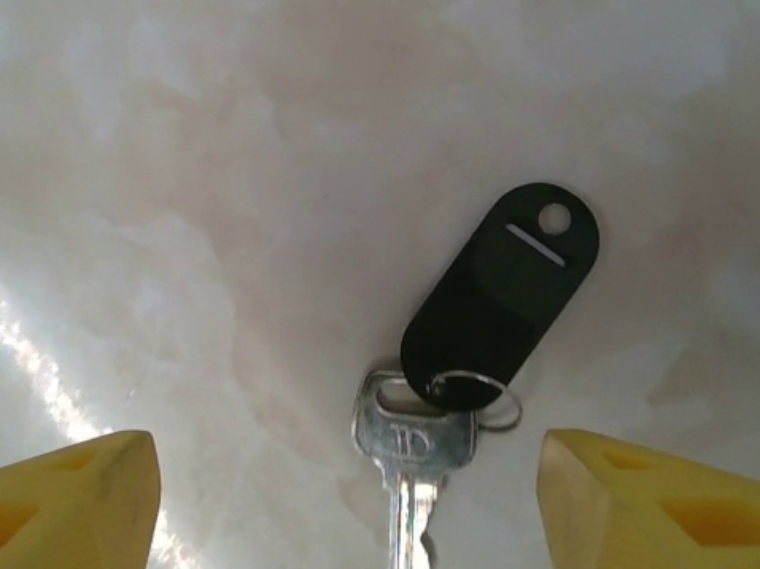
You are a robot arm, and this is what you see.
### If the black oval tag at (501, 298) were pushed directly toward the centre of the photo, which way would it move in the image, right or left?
left

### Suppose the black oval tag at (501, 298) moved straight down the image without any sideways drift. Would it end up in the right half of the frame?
yes

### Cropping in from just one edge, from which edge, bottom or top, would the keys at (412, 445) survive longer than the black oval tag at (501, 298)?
top

